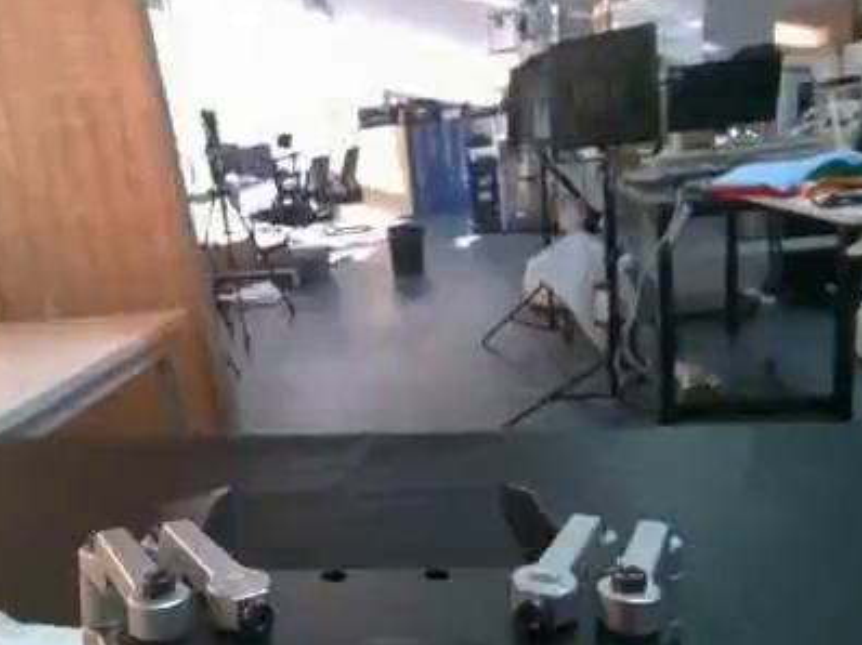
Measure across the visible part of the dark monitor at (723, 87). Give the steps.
Real size ≈ 34.4 cm
Endpoints: (719, 63), (730, 125)
Size in the image = sqrt((730 - 719)^2 + (125 - 63)^2) = 63 px
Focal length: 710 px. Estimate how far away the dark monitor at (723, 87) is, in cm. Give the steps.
Depth = focal length * real size / size in the image = 710 * 34.4 / 63 = 387.7 cm
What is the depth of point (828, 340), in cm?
298.7
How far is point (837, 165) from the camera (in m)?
1.597
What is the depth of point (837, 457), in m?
0.503
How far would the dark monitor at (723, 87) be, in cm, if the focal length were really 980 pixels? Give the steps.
Depth = focal length * real size / size in the image = 980 * 34.4 / 63 = 535.1 cm
